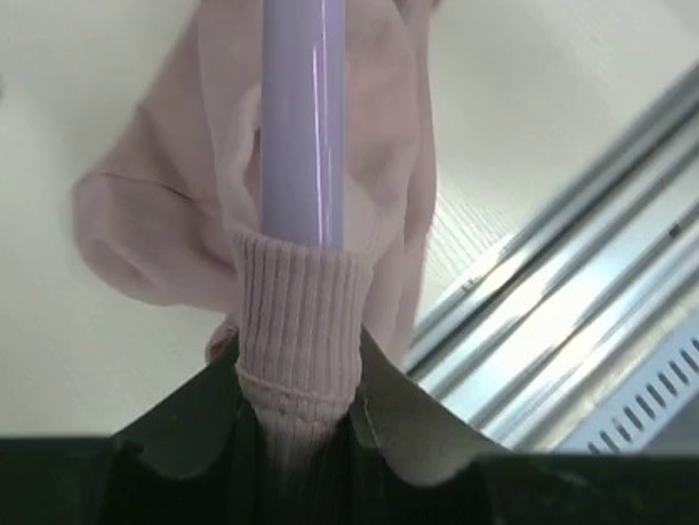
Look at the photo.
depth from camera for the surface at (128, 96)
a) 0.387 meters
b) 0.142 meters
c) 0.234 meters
a
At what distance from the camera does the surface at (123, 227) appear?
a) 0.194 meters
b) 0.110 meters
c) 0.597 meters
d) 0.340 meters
d
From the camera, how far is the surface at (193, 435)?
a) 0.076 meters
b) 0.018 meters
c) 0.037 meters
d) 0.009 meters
a
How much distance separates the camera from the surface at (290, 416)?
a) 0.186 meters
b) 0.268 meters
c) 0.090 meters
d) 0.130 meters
c
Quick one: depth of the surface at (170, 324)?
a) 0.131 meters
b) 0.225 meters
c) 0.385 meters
c
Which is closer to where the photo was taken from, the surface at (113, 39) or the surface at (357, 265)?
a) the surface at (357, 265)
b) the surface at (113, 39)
a
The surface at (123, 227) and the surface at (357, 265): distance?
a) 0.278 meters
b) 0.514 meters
a
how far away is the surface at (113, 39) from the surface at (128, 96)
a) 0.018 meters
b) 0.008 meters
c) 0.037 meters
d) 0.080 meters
c
